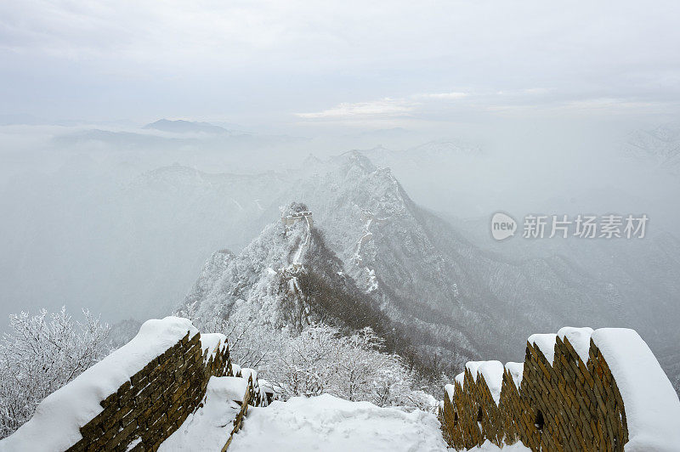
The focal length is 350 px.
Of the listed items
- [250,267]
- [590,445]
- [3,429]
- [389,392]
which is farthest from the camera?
[250,267]

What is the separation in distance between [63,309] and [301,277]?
2490 cm

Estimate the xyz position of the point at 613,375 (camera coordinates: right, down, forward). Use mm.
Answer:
(1872, 1028, 2363)

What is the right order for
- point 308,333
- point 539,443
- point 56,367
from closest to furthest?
1. point 539,443
2. point 56,367
3. point 308,333

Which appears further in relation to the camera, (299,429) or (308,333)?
(308,333)

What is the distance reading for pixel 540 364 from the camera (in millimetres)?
3547

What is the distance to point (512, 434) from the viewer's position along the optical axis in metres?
3.99

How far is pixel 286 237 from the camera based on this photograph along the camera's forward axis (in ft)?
164

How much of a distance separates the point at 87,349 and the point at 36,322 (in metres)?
2.13

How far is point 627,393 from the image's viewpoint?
219 cm

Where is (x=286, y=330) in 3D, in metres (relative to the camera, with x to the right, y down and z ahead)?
(-4.02, 7.95, 26.14)

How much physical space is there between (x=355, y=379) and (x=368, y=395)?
2.41 ft

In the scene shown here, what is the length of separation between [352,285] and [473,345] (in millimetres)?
36319

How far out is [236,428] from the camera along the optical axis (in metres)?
5.11

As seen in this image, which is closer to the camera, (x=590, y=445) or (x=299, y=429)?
(x=590, y=445)

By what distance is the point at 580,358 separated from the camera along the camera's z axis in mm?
2812

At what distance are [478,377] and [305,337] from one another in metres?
11.3

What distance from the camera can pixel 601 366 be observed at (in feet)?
8.30

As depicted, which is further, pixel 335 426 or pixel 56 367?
pixel 56 367

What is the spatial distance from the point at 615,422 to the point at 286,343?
1775cm

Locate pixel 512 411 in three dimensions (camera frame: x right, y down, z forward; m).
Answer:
(2.01, 2.17, 4.04)

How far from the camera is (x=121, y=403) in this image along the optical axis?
3.78 metres

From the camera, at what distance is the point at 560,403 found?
3.08 meters
